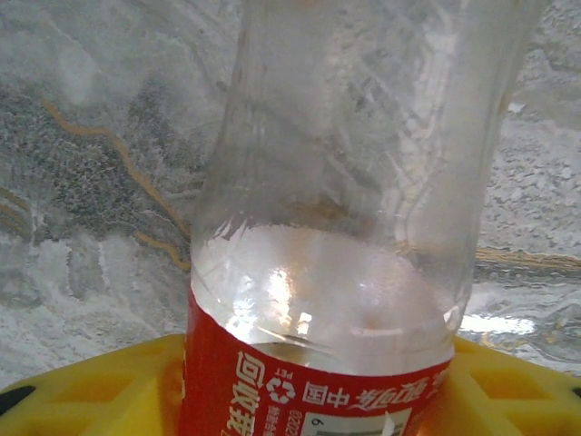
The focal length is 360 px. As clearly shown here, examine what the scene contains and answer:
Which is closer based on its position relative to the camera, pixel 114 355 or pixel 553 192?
pixel 114 355

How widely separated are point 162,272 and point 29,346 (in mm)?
60

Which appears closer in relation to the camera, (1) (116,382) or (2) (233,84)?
(1) (116,382)

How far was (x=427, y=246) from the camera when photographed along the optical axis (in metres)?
0.115

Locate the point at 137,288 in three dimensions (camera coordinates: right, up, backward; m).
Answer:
(-0.054, -0.024, -0.121)

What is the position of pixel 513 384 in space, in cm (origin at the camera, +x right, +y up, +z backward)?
(4.2, -3.2, -6.8)

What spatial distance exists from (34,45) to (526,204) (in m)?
0.153

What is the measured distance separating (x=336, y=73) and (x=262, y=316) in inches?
2.83

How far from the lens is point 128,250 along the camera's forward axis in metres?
0.116

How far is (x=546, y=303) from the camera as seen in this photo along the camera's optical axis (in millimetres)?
125

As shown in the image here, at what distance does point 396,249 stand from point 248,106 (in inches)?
2.49

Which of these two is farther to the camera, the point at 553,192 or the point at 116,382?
the point at 553,192

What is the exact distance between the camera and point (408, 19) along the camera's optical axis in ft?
0.315

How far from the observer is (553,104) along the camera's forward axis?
10.3cm

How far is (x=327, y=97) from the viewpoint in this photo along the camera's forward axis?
102 millimetres

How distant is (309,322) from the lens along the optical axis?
60 mm

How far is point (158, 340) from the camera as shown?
0.278 ft

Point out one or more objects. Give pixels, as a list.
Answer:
- bottle [336, 291]
